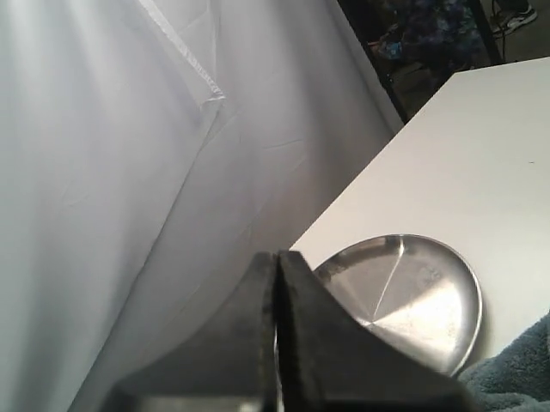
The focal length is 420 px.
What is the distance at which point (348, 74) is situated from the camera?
4.499 ft

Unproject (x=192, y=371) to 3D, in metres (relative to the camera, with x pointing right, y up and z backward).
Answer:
(-0.011, -0.026, -0.059)

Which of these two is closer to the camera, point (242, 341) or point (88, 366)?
point (242, 341)

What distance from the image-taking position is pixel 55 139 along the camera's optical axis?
0.922 m

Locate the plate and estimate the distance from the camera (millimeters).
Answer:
(412, 292), 512 millimeters

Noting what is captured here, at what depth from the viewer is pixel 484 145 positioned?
2.180 ft

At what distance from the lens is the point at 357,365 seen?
6.2cm

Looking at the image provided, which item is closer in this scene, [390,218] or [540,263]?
[540,263]

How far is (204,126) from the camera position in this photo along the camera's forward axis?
1.129 m

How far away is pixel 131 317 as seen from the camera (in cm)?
101.9

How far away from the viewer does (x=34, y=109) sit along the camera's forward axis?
2.956ft

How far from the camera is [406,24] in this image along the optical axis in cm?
216.4

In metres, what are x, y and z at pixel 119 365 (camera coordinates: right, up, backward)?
(-0.363, -0.419, -1.003)

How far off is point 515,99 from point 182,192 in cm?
76.0

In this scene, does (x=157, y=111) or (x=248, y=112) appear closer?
(x=157, y=111)

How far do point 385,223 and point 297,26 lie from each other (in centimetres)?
83.8

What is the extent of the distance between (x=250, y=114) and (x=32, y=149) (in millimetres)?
552

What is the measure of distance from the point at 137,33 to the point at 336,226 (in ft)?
2.279
